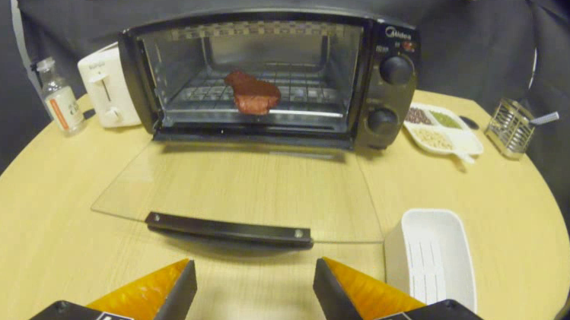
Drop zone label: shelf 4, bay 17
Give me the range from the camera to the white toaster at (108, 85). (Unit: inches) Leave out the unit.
11.5
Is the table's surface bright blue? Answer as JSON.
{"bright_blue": false, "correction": "the table is light wood-coloured"}
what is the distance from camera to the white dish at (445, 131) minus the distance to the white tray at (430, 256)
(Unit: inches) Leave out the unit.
6.7
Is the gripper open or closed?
The gripper is open.
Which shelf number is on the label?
Shelf 4
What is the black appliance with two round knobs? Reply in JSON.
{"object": "toaster oven"}
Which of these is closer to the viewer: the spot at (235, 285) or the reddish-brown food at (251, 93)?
spot at (235, 285)
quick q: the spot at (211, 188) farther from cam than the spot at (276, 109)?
No
